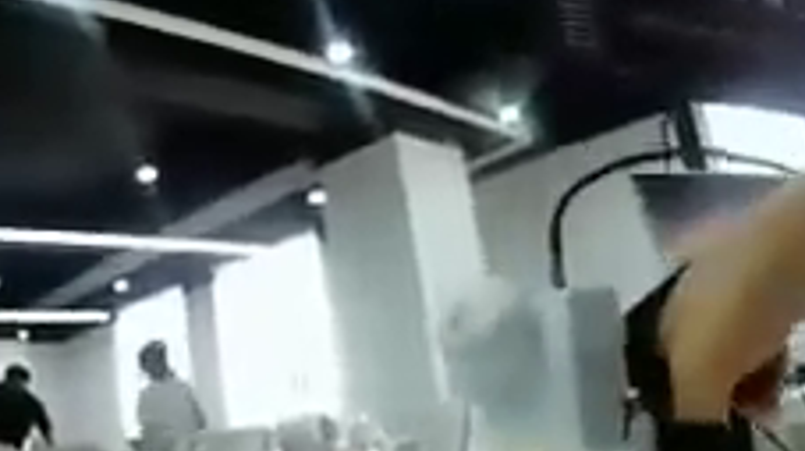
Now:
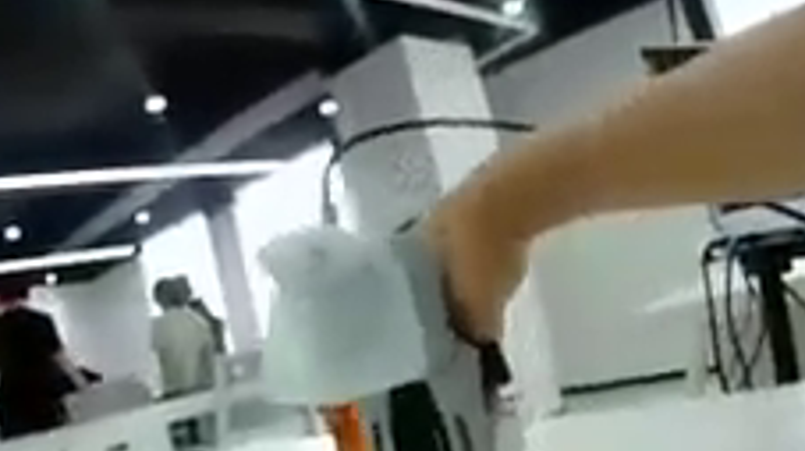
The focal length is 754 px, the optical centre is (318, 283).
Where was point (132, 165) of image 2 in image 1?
[117, 232]
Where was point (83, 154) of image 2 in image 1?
[70, 215]
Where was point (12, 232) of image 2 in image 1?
out of view
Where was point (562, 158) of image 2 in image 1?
moved
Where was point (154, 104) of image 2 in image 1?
[145, 174]
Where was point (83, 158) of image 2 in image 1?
[70, 218]
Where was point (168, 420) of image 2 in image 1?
out of view
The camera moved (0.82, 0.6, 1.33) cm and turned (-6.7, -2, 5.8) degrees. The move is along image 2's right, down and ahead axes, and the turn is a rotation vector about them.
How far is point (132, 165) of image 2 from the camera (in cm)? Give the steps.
Match in image 1: (117, 232)
Lens distortion: small
Without the rotation = (117, 232) rotated by (6.7, 2, -5.8) degrees = (134, 163)
Disparity in x = 134 - 132 = 2 px, too small to triangulate
Estimated depth ≈ 539.2 cm
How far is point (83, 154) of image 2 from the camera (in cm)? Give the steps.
Match in image 1: (70, 215)
Lens distortion: too large to triangulate
Estimated depth ≈ 520.8 cm
